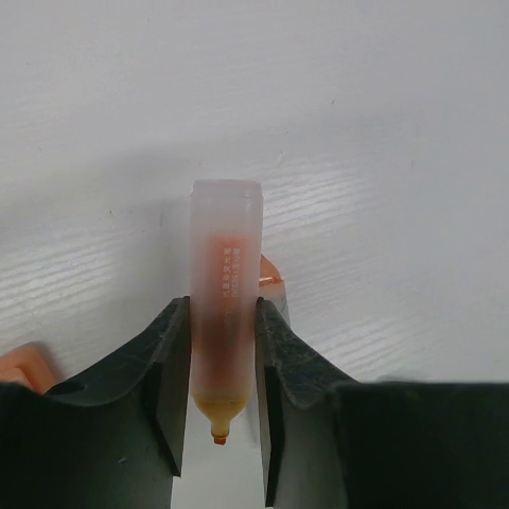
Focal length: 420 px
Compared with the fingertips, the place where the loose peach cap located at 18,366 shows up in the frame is lower.
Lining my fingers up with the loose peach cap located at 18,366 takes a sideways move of 80 mm to the left.
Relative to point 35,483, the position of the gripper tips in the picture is higher.
